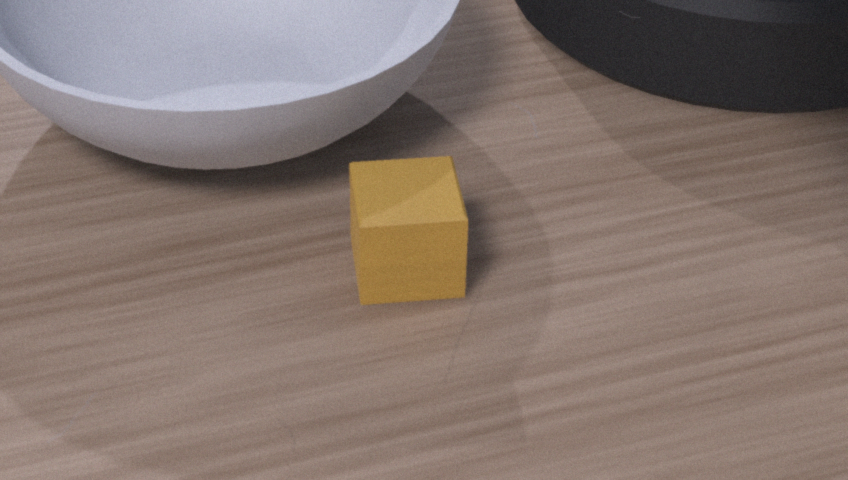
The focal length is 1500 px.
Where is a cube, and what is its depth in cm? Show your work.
Location: (408, 230)
Edges: (404, 159), (413, 300)
Apparent size = √((413 − 404)² + (300 − 159)²) = 141 px
Real size ≈ 3.3 cm
Depth = focal length × real size / apparent size = 1500 × 3.3 / 141 = 35.1 cm
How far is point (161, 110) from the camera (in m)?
0.342
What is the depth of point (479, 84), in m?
0.425
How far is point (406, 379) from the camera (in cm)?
33.2
